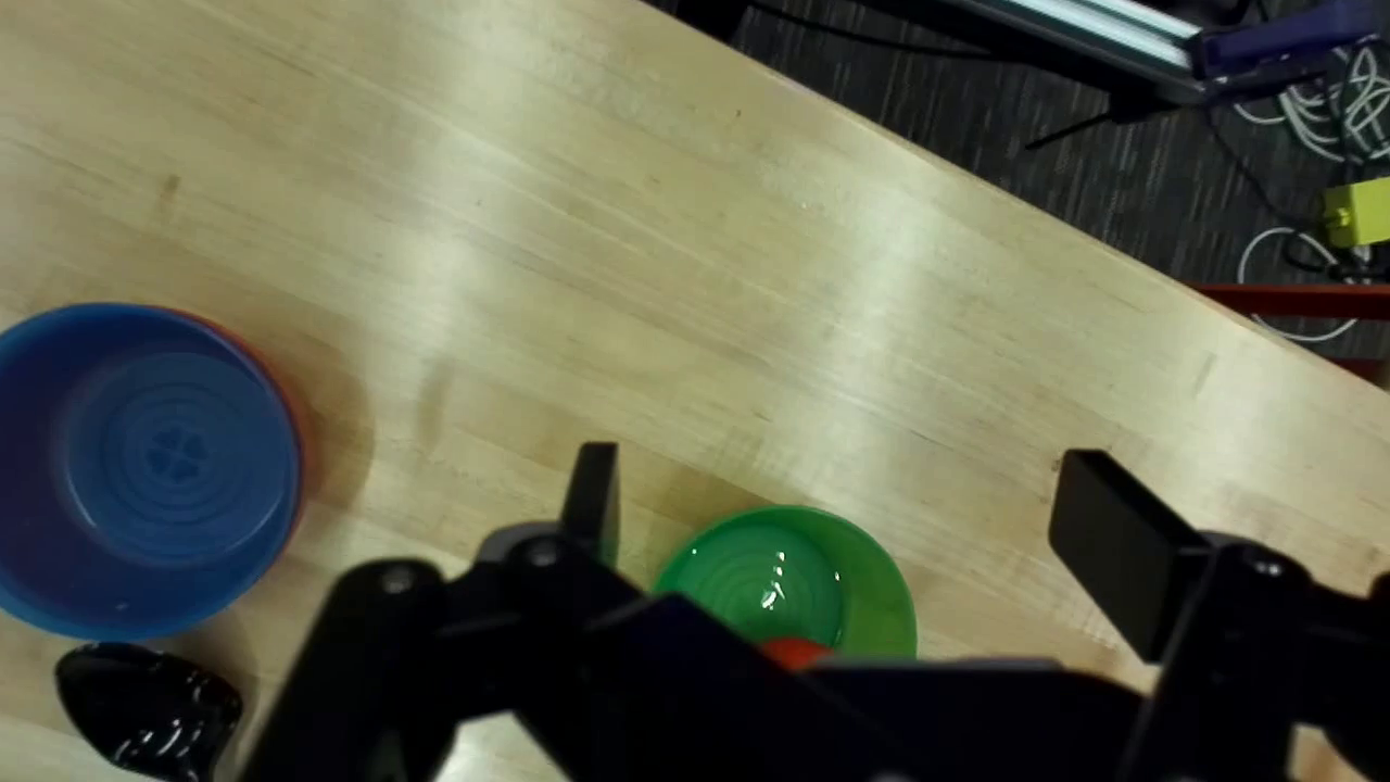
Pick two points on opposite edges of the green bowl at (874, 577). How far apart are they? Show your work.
Real size ≈ 11.2 cm
Edge pixels: (669, 560), (910, 595)
Size in pixels = √((910 - 669)² + (595 - 560)²) = 244 px
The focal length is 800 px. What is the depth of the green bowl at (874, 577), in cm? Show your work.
Distance from the camera = focal length · real size / size in pixels = 800 · 11.2 / 244 = 36.7 cm
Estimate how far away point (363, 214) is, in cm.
34.2
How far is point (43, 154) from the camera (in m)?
0.325
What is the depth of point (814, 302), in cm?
37.0
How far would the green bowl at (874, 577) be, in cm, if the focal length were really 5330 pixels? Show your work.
Distance from the camera = focal length · real size / size in pixels = 5330 · 11.2 / 244 = 244.7 cm
